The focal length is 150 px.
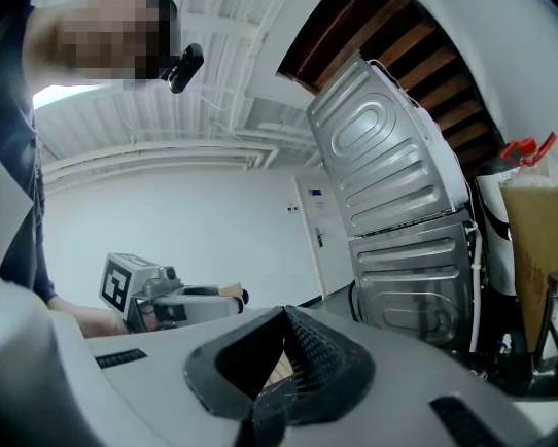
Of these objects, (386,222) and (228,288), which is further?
(386,222)

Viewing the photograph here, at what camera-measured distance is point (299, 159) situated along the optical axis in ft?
8.98

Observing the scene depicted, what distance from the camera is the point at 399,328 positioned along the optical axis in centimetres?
49.0

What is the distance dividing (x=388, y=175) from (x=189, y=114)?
2.06 metres

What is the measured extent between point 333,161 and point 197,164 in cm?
181.0

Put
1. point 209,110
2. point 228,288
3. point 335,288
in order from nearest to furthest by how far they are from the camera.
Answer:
point 228,288, point 209,110, point 335,288

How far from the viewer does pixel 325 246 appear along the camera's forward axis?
2.49 metres

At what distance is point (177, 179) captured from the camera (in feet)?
5.93

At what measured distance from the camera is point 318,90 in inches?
48.69

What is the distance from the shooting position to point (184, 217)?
175.5 centimetres

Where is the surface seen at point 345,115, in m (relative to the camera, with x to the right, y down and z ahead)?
(0.318, -0.527, 0.632)

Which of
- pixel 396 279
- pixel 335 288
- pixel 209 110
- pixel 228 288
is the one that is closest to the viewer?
pixel 228 288

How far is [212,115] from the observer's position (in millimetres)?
1583

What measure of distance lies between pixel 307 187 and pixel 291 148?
2.357 ft

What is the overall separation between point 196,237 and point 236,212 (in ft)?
1.96

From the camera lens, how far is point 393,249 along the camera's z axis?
52.8cm

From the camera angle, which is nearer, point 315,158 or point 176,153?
point 176,153

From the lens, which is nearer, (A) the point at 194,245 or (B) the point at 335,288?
(A) the point at 194,245

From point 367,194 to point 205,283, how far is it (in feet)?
6.05

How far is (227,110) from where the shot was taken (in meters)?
1.55

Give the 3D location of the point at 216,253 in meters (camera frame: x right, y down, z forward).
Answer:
(-0.761, 0.368, 1.809)

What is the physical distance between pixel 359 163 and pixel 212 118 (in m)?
1.86

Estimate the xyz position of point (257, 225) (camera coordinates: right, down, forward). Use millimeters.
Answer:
(-290, 21, 2112)
